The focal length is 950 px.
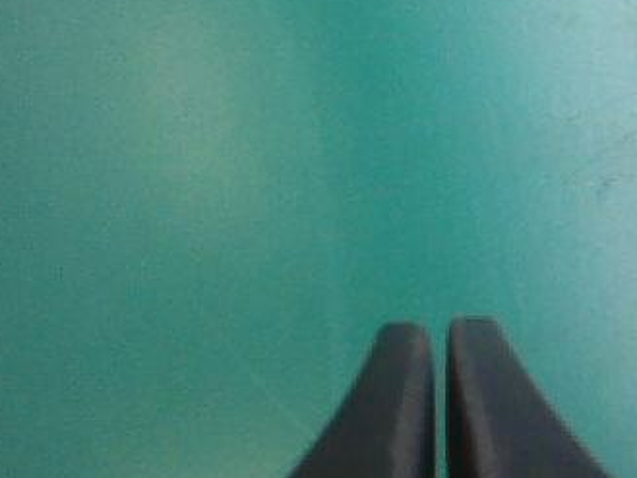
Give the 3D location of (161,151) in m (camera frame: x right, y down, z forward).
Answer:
(-0.073, -0.041, 0.457)

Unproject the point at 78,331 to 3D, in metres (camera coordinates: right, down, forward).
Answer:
(-0.105, 0.040, 0.448)

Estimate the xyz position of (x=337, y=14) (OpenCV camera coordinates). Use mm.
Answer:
(9, -106, 445)

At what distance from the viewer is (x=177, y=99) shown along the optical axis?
1.514 ft

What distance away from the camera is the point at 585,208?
0.388 metres

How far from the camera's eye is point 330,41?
0.443m

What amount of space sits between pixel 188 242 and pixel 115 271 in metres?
0.036

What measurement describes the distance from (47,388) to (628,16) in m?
0.302

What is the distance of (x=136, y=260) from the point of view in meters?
0.448

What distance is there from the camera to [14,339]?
1.501 ft

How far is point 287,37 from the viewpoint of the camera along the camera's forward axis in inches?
17.75

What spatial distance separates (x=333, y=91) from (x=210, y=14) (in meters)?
0.079

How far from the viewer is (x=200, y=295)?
0.434 meters

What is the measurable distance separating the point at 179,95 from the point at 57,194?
0.073 meters

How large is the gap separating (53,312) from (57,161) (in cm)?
7.2

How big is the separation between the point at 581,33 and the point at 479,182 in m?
0.081

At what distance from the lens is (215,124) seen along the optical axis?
451mm

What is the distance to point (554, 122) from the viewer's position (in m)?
0.400

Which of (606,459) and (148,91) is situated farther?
(148,91)
